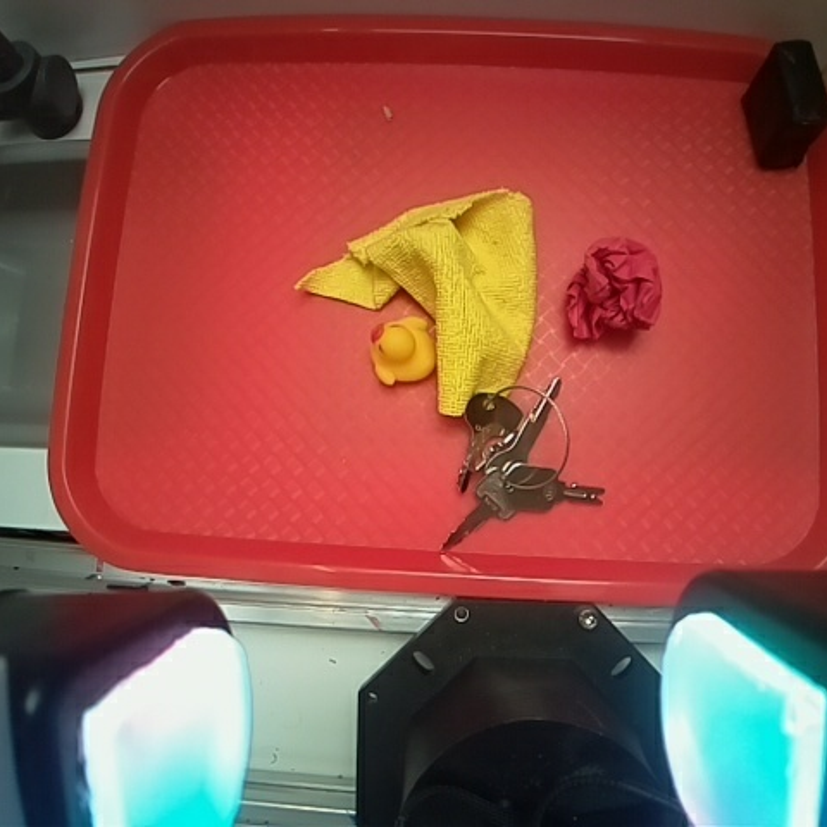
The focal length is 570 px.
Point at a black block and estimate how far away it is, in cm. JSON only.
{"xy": [784, 102], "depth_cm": 26.7}
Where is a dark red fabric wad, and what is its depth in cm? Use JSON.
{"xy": [612, 288], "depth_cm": 26.5}
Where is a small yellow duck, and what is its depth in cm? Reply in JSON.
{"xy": [404, 350], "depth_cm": 27.1}
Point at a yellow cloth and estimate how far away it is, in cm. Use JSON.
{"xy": [466, 293], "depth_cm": 25.7}
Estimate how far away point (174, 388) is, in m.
0.298
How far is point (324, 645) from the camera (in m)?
0.286
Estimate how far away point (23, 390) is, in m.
0.306
